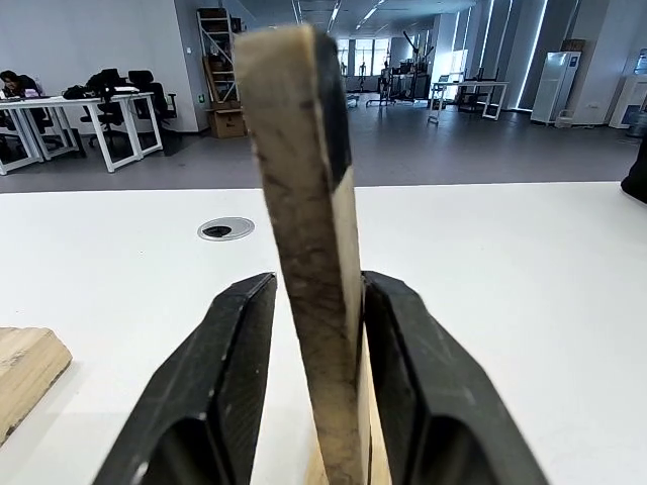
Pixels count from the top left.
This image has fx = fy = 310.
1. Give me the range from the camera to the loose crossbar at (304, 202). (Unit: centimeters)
5.5
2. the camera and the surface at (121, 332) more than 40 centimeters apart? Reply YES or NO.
NO.
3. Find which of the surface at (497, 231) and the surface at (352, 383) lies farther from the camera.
surface at (497, 231)
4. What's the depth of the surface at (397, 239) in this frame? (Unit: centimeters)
30.2
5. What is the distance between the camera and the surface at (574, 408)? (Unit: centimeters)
15.1
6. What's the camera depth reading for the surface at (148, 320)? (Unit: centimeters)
20.4
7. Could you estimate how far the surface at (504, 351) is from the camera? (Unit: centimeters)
18.2
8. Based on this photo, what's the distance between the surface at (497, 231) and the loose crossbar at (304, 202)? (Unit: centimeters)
31.9
